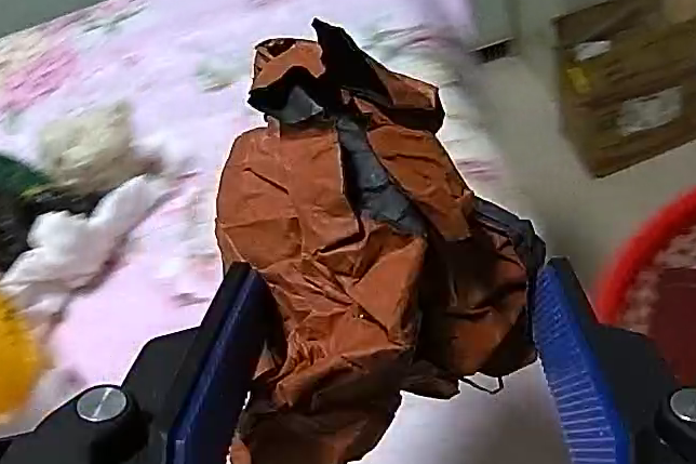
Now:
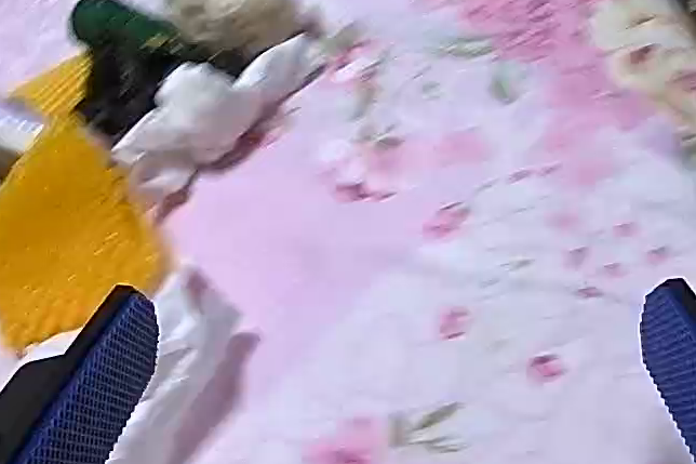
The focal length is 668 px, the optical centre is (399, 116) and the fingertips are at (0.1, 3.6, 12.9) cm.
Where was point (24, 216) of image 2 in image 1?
out of view
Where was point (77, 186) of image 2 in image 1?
out of view
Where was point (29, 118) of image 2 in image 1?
out of view
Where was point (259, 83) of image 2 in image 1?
[109, 220]
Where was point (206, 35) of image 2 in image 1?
[71, 181]
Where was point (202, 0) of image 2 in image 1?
[64, 154]
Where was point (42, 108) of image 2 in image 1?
out of view
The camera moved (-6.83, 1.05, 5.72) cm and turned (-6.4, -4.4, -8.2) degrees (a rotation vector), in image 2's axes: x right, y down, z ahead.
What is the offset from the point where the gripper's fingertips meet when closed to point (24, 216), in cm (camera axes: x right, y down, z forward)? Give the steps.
Match in image 1: out of view, so can't triangulate
Depth ≈ 20.5 cm
Right of the camera ≈ -13.1 cm
Down from the camera ≈ 3.5 cm
Offset = (right, down, depth) - fingertips = (-13.1, 3.5, 20.5) - (0.1, 3.6, 12.9) = (-13.2, -0.1, 7.6) cm
Between the fingers? no
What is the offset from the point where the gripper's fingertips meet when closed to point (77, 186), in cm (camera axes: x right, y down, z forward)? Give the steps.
Match in image 1: out of view, so can't triangulate
Depth ≈ 20.7 cm
Right of the camera ≈ -10.9 cm
Down from the camera ≈ 2.4 cm
Offset = (right, down, depth) - fingertips = (-10.9, 2.4, 20.7) - (0.1, 3.6, 12.9) = (-11.0, -1.2, 7.8) cm
Between the fingers? no
